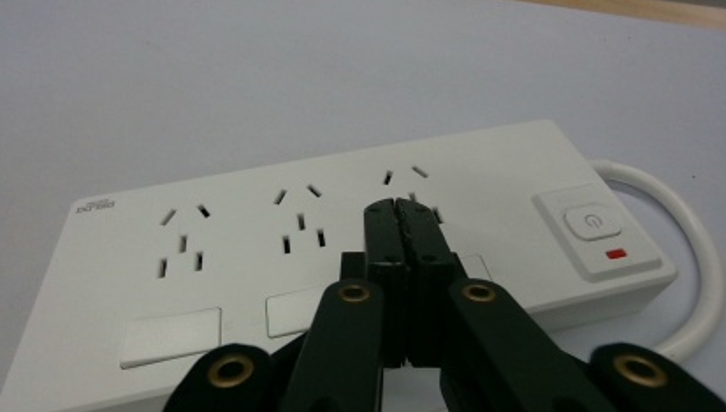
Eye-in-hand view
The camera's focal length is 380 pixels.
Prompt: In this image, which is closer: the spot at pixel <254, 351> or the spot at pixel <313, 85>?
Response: the spot at pixel <254, 351>

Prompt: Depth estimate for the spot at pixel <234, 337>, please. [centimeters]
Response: 11.6cm

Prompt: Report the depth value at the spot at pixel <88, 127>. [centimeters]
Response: 22.6cm

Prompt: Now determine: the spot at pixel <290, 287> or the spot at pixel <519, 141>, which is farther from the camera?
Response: the spot at pixel <519, 141>

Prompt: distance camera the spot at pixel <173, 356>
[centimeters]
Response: 11.3cm

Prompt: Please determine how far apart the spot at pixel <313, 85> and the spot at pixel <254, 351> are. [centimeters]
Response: 21.0cm

